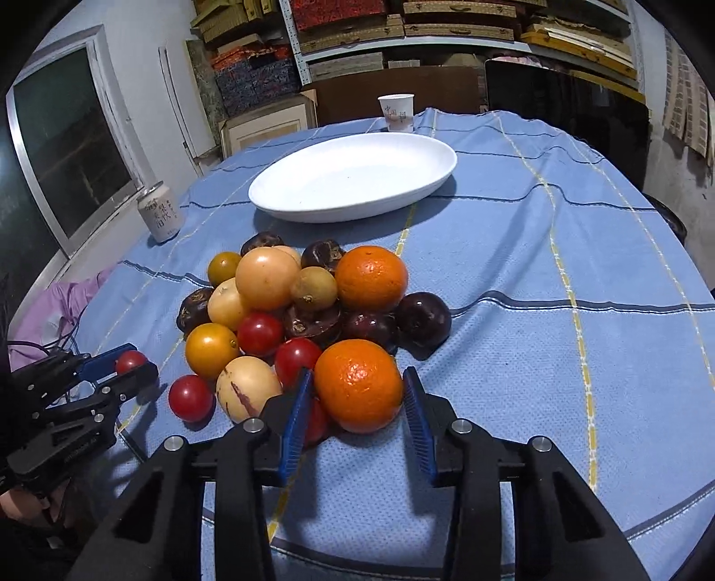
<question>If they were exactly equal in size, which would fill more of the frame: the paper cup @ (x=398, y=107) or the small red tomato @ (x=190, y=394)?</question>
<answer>The small red tomato.</answer>
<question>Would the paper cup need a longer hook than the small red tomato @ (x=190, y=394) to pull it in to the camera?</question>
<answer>Yes.</answer>
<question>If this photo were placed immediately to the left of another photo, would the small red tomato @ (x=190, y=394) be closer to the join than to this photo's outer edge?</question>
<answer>No.</answer>
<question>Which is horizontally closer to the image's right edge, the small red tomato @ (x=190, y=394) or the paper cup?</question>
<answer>The paper cup.</answer>
